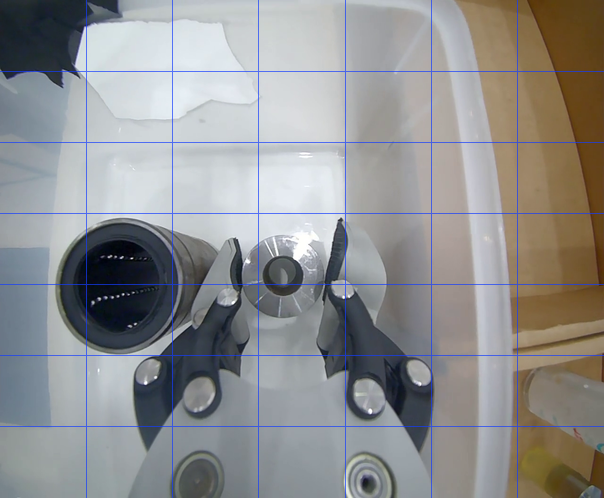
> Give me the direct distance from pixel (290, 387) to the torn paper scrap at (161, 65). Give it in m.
0.190m
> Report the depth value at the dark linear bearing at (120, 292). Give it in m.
0.099m
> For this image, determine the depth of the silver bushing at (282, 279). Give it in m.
0.103m
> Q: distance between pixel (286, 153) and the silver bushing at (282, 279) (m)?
0.099m
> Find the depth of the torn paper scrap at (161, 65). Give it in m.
0.091m
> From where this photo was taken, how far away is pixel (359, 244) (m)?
0.103m
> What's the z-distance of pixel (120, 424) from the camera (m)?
0.140m
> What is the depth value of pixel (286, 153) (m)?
0.161m
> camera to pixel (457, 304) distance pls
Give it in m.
0.068m
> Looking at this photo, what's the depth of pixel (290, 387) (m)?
0.148m
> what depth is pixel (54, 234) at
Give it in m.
0.149m
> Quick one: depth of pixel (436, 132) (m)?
0.076m
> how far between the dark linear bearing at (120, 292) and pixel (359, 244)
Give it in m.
0.110m
